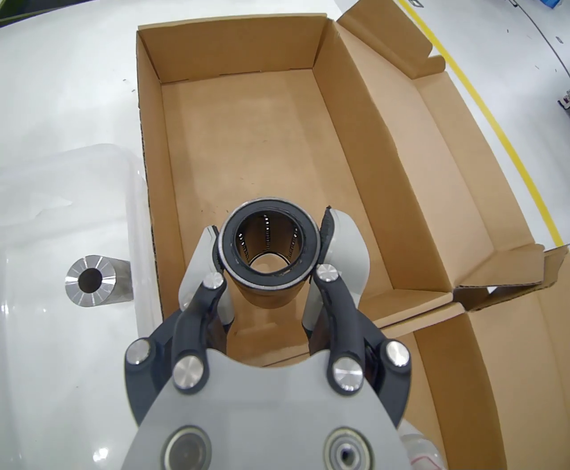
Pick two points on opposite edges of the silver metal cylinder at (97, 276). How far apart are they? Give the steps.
True span ≈ 3.7 cm
Edge pixels: (95, 255), (100, 304)
Span in pixels = √((100 - 95)² + (304 - 255)²) = 49 px
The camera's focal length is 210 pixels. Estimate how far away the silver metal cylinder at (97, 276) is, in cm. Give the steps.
Depth = focal length · true span / span in pixels = 210 · 3.7 / 49 = 15.9 cm
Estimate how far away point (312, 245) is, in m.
0.104
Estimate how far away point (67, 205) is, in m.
0.168
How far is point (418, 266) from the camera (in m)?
0.185
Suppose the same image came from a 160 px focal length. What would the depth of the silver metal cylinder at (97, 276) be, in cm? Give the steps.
Depth = focal length · true span / span in pixels = 160 · 3.7 / 49 = 12.1 cm
